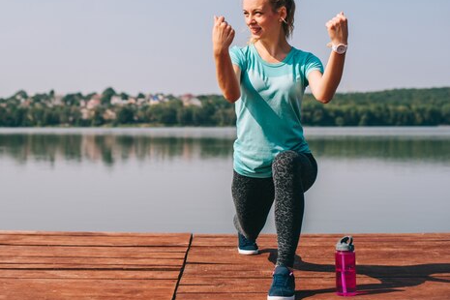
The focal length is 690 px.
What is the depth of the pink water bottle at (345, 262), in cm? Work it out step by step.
Endpoints: (344, 236), (346, 296)
True size ≈ 23.6 cm
Apparent size = sqrt((346 - 344)^2 + (296 - 236)^2) = 60 px
Depth = focal length * true size / apparent size = 690 * 23.6 / 60 = 271.4 cm
